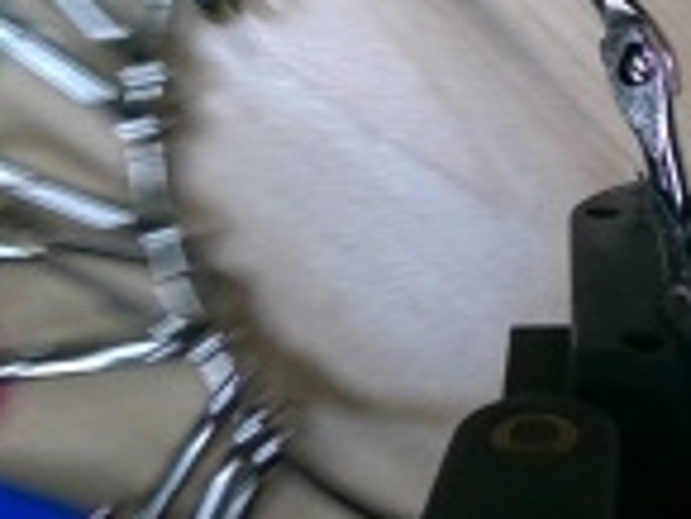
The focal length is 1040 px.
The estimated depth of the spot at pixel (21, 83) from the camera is 0.166 m.
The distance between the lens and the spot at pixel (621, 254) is 0.095 m.
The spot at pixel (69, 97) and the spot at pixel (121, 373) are 0.043 m apart.
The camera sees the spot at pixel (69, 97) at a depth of 0.164 m.
